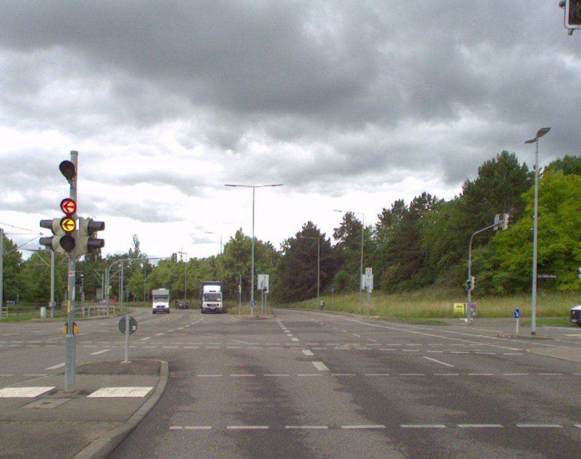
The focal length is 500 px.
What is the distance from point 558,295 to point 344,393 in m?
44.4

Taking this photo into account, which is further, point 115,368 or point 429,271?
point 429,271

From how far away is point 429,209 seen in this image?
71.3m

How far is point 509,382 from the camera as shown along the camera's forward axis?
889 centimetres

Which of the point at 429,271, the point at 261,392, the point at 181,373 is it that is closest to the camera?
the point at 261,392

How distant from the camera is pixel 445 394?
305 inches

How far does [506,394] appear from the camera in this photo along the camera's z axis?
7823 mm

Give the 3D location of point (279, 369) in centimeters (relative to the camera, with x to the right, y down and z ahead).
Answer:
(-27, 301, 1059)

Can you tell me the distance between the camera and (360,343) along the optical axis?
17363mm

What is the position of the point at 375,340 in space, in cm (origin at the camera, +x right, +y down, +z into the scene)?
(314, 419, 1881)

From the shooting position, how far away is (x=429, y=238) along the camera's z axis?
206 feet

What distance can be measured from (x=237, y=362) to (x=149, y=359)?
2.06m

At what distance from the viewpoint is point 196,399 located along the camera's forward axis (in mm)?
7128

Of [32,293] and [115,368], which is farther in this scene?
[32,293]

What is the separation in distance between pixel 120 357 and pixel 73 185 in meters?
6.11

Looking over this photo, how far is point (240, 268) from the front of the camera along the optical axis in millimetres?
61532

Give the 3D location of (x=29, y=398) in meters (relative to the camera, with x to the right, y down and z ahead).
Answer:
(-4.01, 2.54, 7.15)

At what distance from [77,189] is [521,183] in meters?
53.6

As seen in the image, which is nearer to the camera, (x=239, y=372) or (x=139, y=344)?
(x=239, y=372)

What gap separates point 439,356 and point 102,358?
8809mm

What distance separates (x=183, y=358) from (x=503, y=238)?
45.0 m

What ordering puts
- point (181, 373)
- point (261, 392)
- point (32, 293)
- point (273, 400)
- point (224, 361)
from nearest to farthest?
1. point (273, 400)
2. point (261, 392)
3. point (181, 373)
4. point (224, 361)
5. point (32, 293)

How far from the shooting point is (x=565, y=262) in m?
47.4
